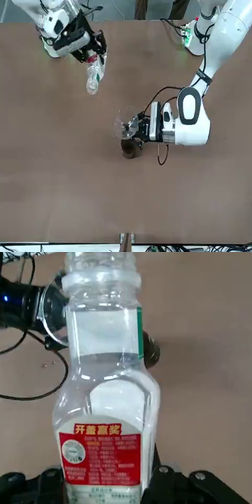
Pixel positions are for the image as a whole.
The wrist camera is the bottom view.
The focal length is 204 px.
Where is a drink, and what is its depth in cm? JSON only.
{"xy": [103, 409], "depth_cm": 9.7}
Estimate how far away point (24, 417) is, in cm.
77.3
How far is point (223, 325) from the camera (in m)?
0.551
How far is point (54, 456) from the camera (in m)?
0.717
